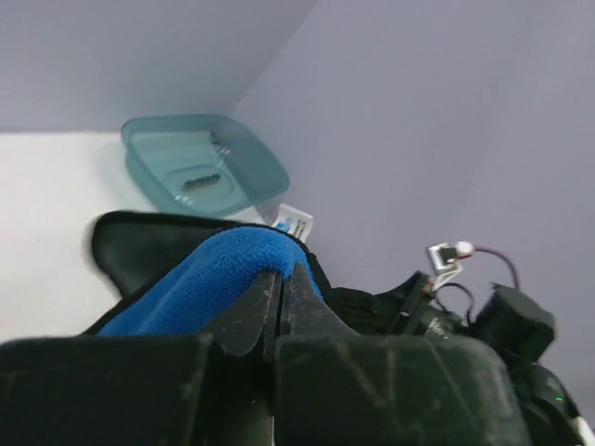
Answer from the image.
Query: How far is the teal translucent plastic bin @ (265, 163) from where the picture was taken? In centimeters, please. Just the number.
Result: 88.3
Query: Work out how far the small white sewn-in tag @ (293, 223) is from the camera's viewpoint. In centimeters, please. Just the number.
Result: 87.0
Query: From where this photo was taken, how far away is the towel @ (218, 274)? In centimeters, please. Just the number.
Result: 12.9
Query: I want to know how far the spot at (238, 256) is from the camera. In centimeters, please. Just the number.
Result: 13.0
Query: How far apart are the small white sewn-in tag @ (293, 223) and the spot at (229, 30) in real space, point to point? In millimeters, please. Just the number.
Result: 424
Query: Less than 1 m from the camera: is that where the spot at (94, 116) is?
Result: yes
